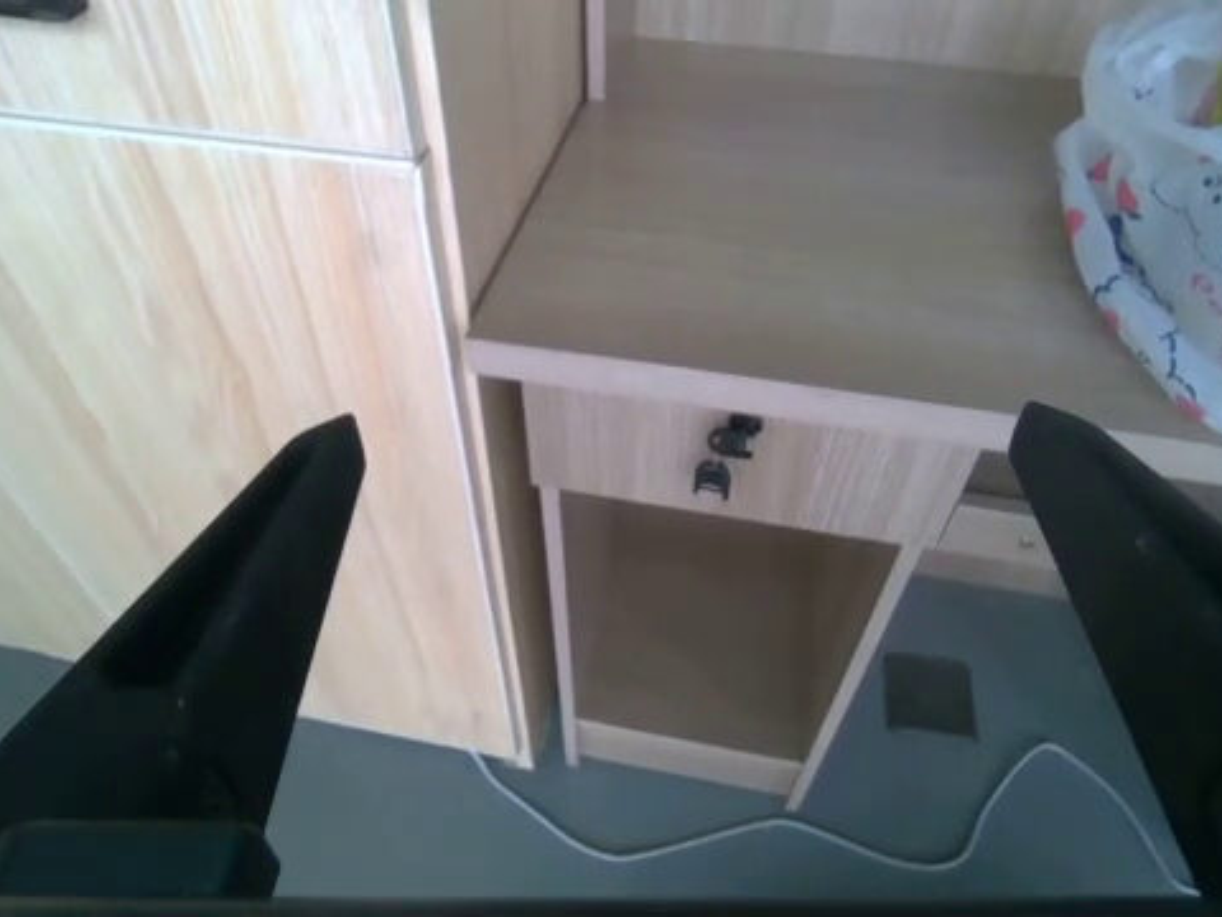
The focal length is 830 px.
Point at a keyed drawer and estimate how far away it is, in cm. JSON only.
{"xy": [841, 482], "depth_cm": 53.7}
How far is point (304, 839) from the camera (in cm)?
91.0
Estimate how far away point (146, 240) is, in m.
0.479
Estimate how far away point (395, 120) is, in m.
0.396
